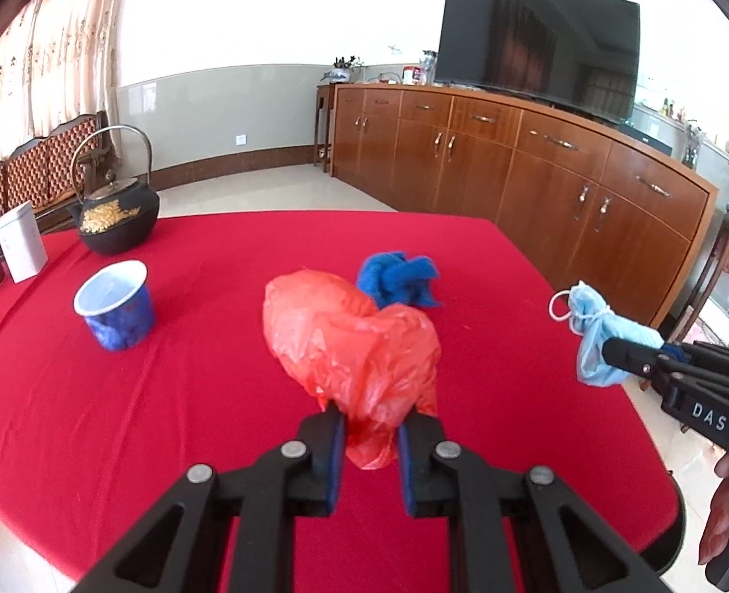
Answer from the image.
1. Which is nearest the camera out of the spot at (209, 174) and the spot at (275, 443)?
The spot at (275, 443) is closest.
2. What's the camera's distance to the spot at (289, 362)? [cm] A rough figure will do.
11 cm or so.
3. How far is the spot at (523, 413) from where the picture was taken? [cm] A rough figure will do.
Roughly 20 cm.
4. The spot at (187, 172) or the spot at (379, 156), farther from camera?
I think the spot at (187, 172).
5. distance camera the spot at (478, 326)
[cm] A rough figure will do.
Somewhere near 28 cm.
6. Now find how far the spot at (289, 362) is from the spot at (478, 326). [cm] A rough figure will do.
21 cm
7. Any idea how far the spot at (275, 443) is from the spot at (187, 172)? [cm] A rough figure will do.
Estimated: 267 cm.
